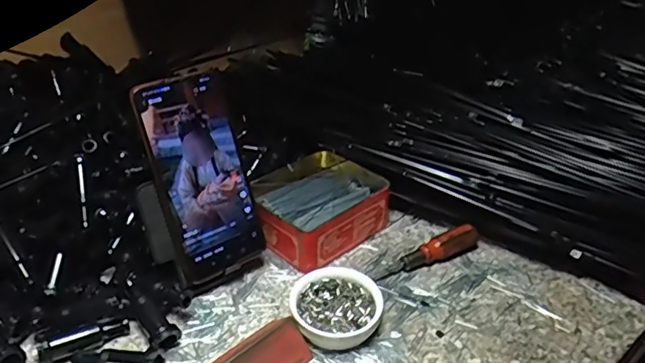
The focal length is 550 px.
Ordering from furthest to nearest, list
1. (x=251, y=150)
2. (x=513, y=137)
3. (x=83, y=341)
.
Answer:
(x=251, y=150) → (x=513, y=137) → (x=83, y=341)

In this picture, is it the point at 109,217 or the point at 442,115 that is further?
the point at 442,115

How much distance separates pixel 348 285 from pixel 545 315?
0.167 metres

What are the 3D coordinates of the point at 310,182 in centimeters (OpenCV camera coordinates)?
(-1.3, 0.1, 58.7)

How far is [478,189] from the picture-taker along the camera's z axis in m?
0.513

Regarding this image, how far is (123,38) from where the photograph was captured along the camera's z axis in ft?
2.278

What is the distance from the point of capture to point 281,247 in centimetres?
51.0

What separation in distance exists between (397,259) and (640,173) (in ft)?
0.719

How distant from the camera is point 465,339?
0.438 meters

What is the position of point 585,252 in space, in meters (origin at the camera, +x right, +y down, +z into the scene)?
(0.230, 0.062, 0.482)

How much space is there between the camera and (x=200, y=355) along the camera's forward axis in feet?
1.383

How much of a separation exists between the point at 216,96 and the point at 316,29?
0.355 m

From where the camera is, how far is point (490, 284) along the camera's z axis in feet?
1.612

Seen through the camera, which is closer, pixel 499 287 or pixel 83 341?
pixel 83 341

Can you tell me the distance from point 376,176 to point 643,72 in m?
0.259

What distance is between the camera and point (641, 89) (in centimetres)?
48.6

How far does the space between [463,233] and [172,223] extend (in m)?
0.266

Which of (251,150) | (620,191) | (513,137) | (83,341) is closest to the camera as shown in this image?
(83,341)

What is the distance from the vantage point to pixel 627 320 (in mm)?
460

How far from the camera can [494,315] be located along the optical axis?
46.1 centimetres

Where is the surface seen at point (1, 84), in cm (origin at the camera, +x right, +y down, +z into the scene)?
(-33.2, -10.0, 56.8)

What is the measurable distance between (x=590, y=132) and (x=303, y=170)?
11.06 inches

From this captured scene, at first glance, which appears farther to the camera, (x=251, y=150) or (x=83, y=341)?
(x=251, y=150)
